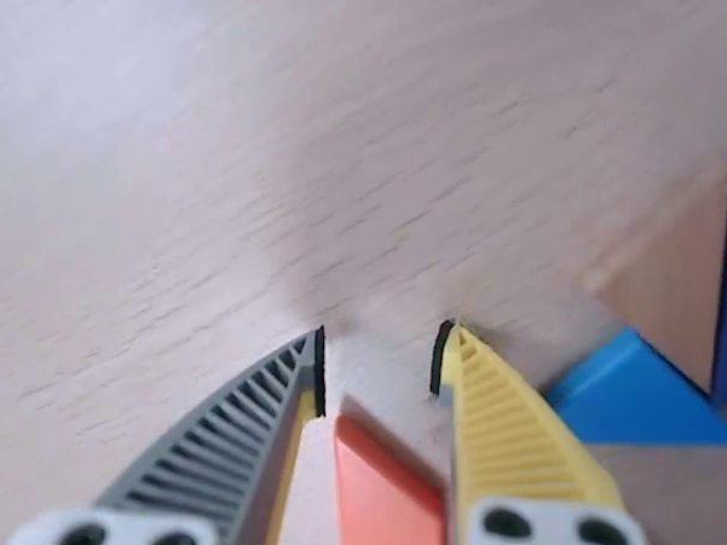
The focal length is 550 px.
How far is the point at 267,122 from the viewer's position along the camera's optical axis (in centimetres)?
12.0

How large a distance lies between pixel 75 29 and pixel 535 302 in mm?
118

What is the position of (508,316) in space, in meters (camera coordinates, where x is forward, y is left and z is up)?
(0.132, -0.034, -0.010)

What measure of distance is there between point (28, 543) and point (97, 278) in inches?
3.23

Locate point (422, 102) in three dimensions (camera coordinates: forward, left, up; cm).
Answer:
(11.5, -1.2, 3.6)

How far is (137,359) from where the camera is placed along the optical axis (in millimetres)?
146

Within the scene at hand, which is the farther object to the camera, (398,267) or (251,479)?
(398,267)

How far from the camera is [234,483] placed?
0.081 metres

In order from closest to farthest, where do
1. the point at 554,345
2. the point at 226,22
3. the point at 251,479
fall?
the point at 251,479 → the point at 226,22 → the point at 554,345

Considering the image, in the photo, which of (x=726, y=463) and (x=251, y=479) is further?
(x=726, y=463)

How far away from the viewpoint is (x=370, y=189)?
123 mm

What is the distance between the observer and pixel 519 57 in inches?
4.34

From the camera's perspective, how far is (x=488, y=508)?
0.073 m

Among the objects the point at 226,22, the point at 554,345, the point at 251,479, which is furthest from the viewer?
the point at 554,345

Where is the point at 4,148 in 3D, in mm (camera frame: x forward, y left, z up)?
(128, 85, 29)

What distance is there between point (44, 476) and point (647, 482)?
170 millimetres

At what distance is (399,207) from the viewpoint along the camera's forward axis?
4.88 inches

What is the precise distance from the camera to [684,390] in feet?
0.401

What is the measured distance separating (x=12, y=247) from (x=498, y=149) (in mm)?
120

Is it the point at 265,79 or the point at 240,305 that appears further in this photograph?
the point at 240,305

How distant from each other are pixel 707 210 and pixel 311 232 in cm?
8.1

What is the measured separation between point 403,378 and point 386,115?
65 mm

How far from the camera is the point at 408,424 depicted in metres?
0.146
